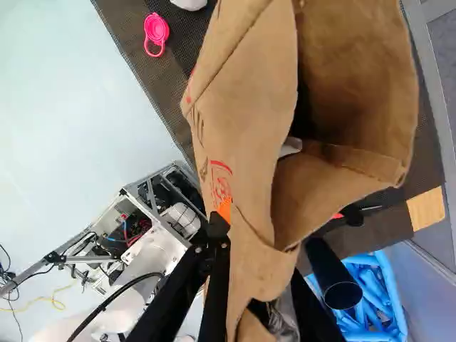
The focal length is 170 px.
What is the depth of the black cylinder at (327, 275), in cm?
42.8
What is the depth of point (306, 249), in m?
0.536
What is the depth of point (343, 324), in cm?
120.2
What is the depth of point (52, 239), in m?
1.378
